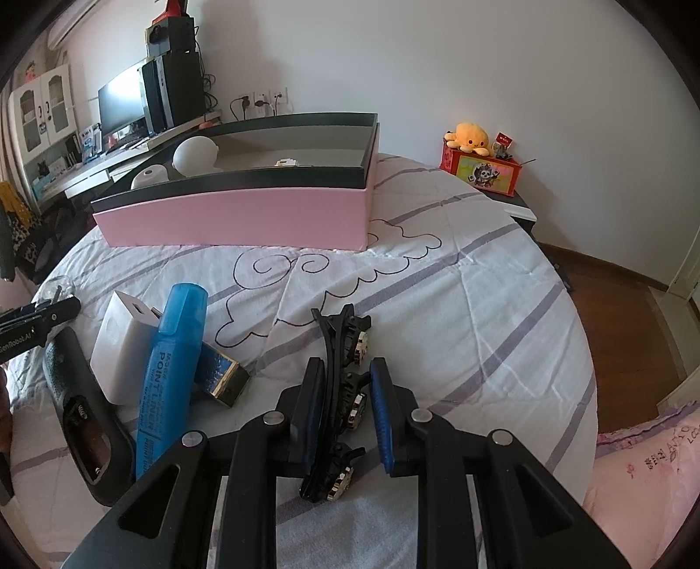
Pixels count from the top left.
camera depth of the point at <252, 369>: 119 millimetres.
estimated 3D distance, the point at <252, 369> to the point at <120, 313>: 74 millimetres.
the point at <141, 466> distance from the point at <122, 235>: 224 millimetres.
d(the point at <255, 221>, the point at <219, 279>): 46 millimetres.
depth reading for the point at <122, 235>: 193 millimetres.
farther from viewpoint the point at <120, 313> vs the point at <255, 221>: The point at <255, 221>.
